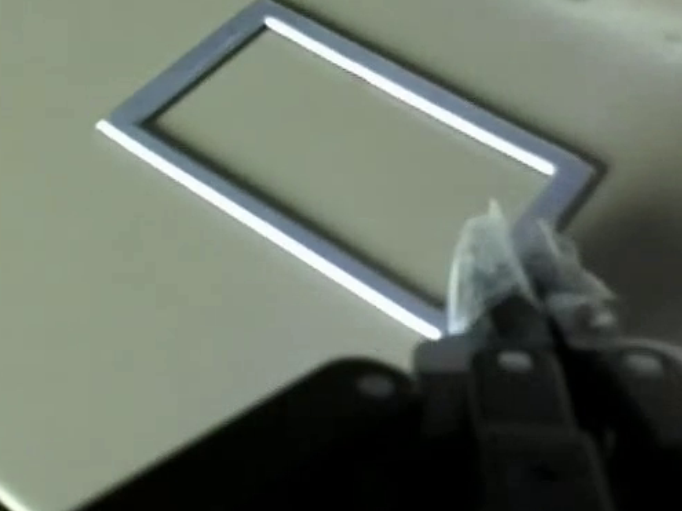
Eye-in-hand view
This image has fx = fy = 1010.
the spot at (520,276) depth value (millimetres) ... 156
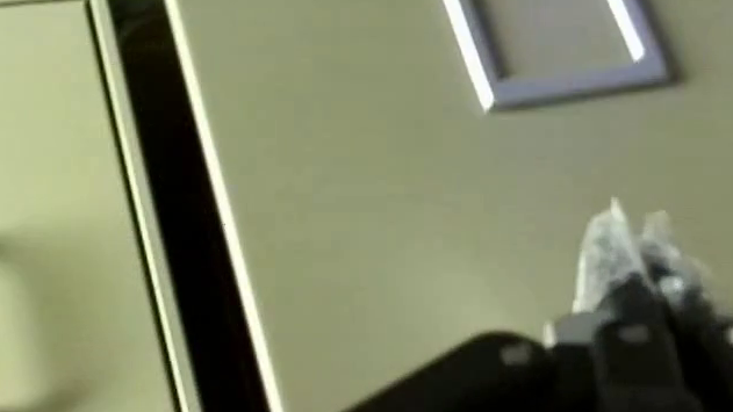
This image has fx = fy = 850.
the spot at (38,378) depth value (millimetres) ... 445
